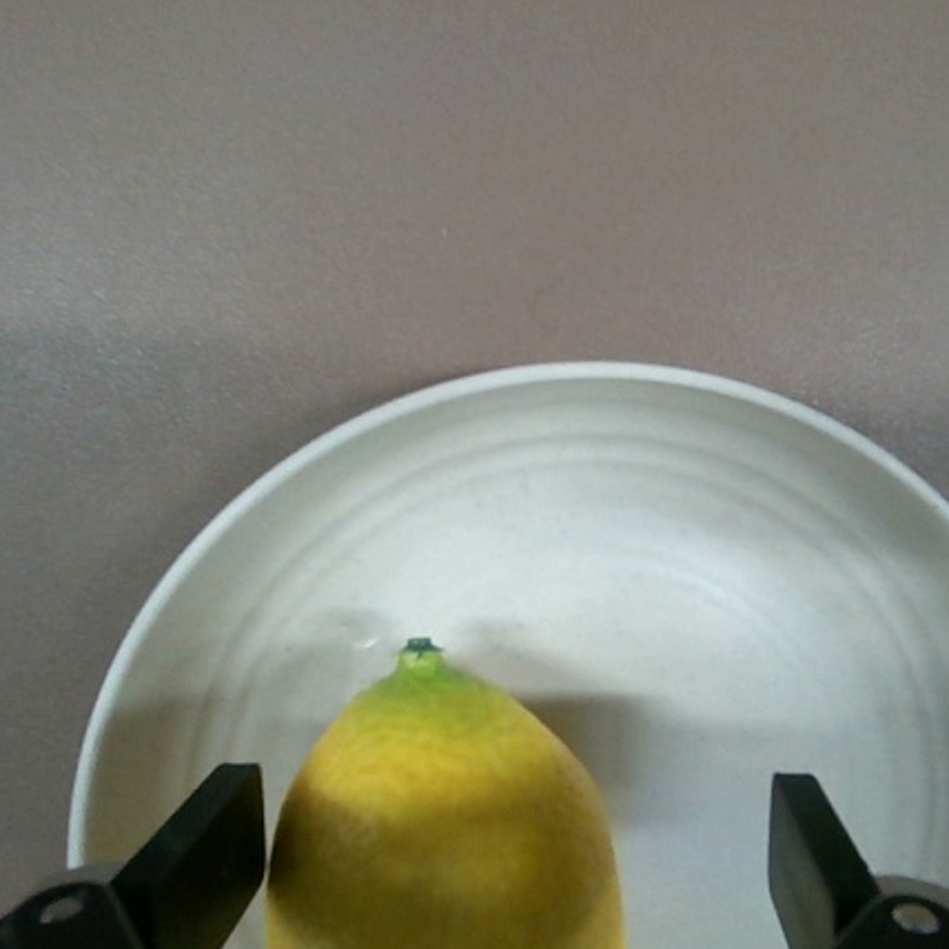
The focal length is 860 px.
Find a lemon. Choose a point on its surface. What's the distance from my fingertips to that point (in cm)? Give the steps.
Where the fingertips would meet: at (518, 813), depth ≈ 16.4 cm
Lemon: at (444, 879), depth ≈ 12.9 cm
Ahead = object depth - fingertip depth = 12.9 - 16.4 = -3.5 cm
Right of the fingertips ≈ -0.9 cm
Down from the fingertips ≈ -0.3 cm
Total distance = √(ahead² + right² + down²) = √((-3.5)² + (-0.9)² + (-0.3)²) = 3.6 cm
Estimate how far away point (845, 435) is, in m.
0.159
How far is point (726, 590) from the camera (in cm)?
17.9
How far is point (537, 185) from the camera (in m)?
0.177
